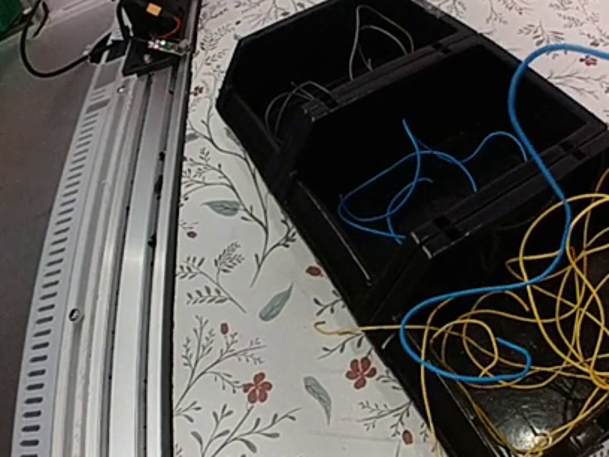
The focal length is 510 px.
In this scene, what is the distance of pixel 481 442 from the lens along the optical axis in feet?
0.682

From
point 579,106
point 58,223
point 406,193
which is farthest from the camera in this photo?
point 58,223

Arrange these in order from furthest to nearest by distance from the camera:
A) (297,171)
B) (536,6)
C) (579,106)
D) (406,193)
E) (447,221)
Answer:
(536,6)
(406,193)
(297,171)
(579,106)
(447,221)

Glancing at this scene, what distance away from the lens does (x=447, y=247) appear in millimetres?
233

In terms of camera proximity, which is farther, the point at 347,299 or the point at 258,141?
the point at 258,141

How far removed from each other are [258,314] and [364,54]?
24.9 centimetres

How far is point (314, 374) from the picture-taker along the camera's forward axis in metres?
0.294

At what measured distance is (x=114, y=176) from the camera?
44.2 centimetres

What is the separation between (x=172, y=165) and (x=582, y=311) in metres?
0.342

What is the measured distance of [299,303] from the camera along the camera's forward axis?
1.065ft

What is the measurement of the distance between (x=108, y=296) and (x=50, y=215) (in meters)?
0.130

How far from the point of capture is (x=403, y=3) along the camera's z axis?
379 millimetres

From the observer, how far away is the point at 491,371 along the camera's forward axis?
265mm

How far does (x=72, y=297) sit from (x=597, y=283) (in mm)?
376

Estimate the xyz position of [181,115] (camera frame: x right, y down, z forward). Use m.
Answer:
(-0.119, -0.109, 0.473)

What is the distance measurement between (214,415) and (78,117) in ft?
1.261

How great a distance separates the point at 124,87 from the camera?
530 mm

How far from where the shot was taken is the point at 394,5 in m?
0.391

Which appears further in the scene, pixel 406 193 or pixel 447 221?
pixel 406 193

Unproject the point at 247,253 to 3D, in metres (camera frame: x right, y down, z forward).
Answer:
(-0.040, 0.017, 0.357)

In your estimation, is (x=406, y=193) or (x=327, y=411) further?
(x=406, y=193)

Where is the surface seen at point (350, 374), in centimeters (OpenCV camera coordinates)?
(2.6, 8.5, 28.8)

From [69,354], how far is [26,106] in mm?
389
